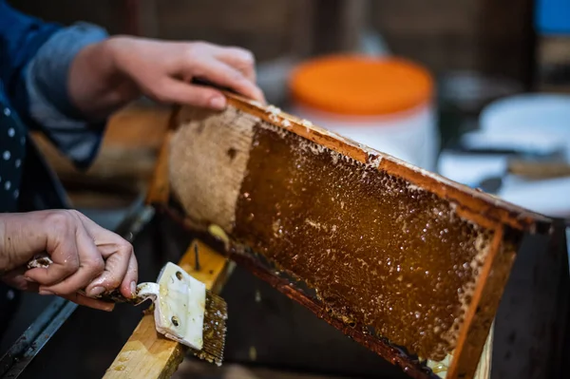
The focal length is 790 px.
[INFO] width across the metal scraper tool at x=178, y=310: 6.6 centimeters.
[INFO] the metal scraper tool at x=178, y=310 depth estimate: 79.2 centimeters.
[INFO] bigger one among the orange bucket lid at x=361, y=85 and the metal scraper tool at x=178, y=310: The orange bucket lid.
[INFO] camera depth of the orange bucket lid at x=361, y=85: 130.9 centimeters.
